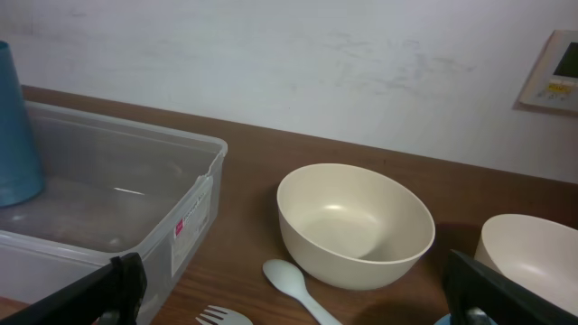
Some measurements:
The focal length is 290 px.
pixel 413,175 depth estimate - 0.544m
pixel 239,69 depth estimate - 0.597m
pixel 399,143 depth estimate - 0.620m
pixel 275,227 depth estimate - 0.365m
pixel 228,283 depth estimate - 0.284m
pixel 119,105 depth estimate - 0.651m
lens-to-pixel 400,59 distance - 0.544m
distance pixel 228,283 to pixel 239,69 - 0.440m
